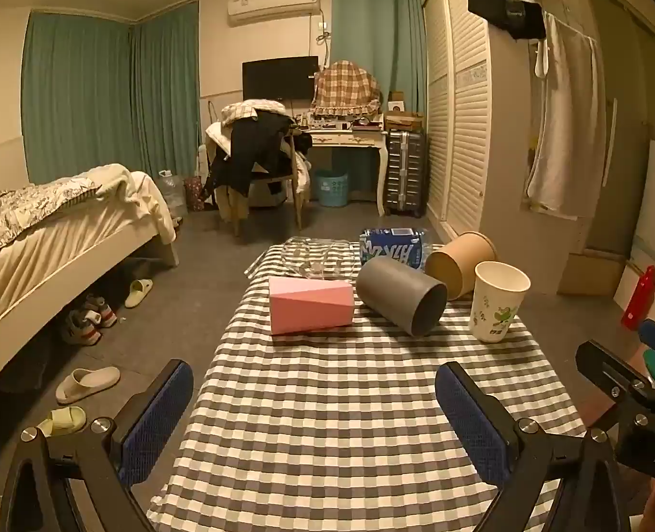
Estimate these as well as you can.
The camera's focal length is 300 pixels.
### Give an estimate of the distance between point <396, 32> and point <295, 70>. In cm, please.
102.1 centimetres

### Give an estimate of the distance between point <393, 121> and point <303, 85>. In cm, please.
91.8 centimetres

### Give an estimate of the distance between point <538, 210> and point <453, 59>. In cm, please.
117.1 centimetres

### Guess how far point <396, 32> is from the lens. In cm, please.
202.7 centimetres

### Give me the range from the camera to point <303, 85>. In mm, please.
2374 millimetres

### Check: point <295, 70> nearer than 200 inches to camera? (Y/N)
Y

